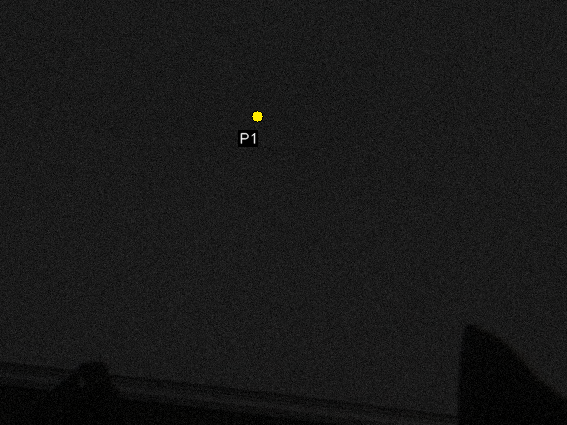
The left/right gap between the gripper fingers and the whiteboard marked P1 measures 1.5 centimeters left.
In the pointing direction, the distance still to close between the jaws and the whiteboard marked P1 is 22.1 centimeters.
